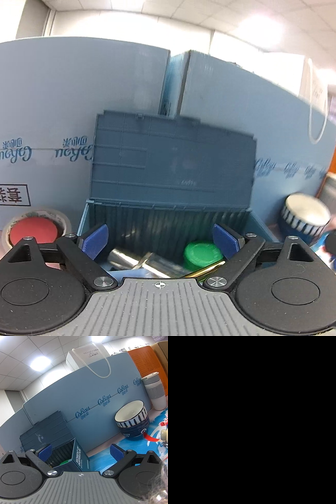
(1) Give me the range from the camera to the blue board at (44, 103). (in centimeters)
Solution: It's 18.2cm away.
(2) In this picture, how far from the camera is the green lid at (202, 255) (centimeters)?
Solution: The depth is 21.7cm.
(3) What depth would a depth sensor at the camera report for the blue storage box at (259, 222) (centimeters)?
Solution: About 21.9cm from the camera.
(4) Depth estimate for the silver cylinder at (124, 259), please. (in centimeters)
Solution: Around 19.7cm.
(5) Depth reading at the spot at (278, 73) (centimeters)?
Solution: The camera is 31.9cm from the spot at (278, 73).
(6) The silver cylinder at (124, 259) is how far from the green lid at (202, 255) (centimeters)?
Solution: They're about 9.4cm apart.
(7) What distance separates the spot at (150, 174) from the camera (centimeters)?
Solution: 21.0cm.
